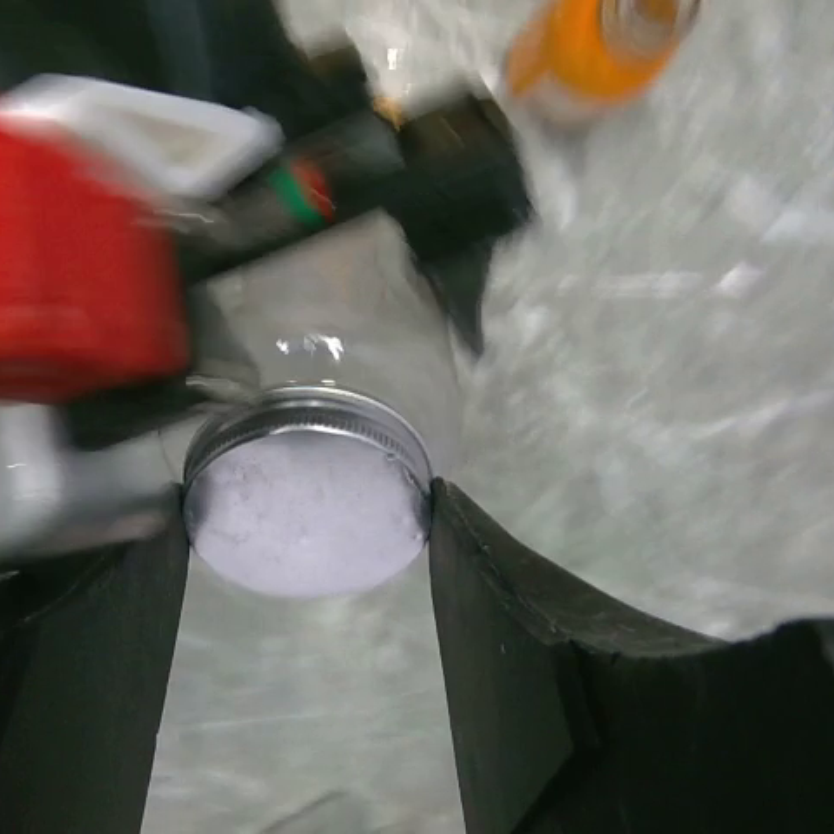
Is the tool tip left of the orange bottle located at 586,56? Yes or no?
Yes
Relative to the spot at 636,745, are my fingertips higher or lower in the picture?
Higher
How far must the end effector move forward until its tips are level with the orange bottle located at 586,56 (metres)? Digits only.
0.239
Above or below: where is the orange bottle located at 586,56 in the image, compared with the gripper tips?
Above
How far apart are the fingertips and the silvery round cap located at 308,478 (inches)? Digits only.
0.5
